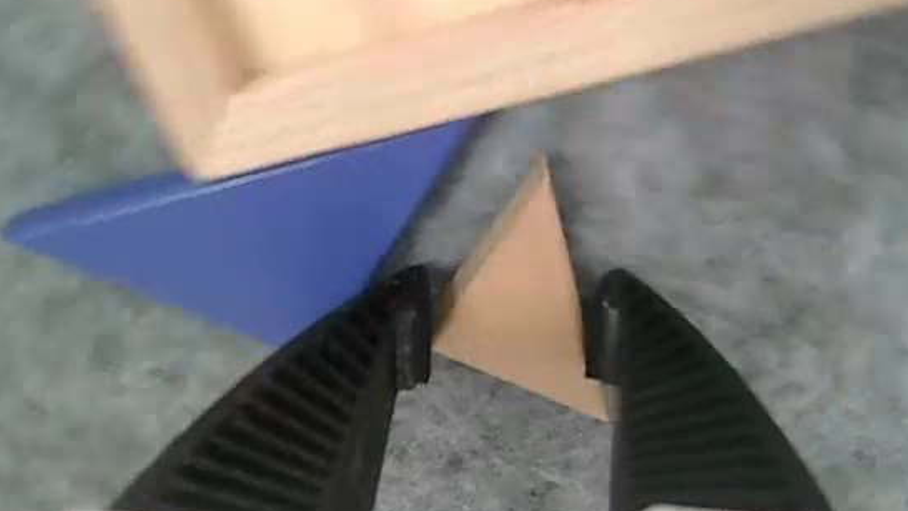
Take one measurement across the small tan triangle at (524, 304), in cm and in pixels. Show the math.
Actual span ≈ 2.3 cm
Endpoints: (439, 328), (575, 291)
Span in pixels = sqrt((575 - 439)^2 + (328 - 291)^2) = 141 px
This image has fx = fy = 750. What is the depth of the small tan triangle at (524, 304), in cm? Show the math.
Depth = focal length * actual span / span in pixels = 750 * 2.3 / 141 = 12.2 cm
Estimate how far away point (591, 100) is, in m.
0.115
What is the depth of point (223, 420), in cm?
9.0
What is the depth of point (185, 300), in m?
0.116
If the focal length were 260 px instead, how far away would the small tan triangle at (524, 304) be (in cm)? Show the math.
Depth = focal length * actual span / span in pixels = 260 * 2.3 / 141 = 4.2 cm
